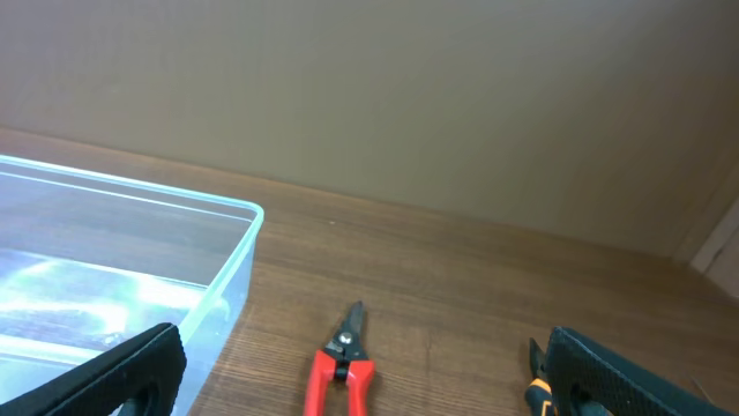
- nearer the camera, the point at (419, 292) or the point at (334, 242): the point at (419, 292)
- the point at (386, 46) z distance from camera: 53.6 centimeters
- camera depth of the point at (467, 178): 61.1 centimeters
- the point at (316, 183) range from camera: 63.6 centimeters
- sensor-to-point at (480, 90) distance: 55.1 centimeters
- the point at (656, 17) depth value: 49.6 centimeters
